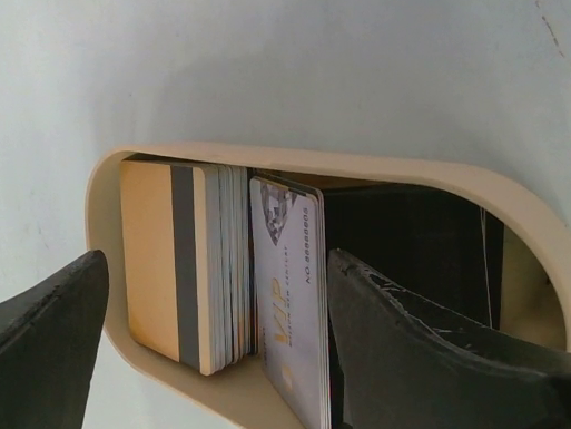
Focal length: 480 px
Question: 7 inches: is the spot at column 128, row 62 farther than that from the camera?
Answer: Yes

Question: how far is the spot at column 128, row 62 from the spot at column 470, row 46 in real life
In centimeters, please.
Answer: About 16.8 centimeters

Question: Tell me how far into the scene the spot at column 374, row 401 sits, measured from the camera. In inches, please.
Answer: About 4.2 inches

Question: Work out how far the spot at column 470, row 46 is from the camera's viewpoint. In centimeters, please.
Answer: About 15.2 centimeters

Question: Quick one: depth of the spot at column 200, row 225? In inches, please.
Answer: About 7.2 inches

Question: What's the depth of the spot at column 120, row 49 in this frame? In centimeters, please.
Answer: About 24.5 centimeters

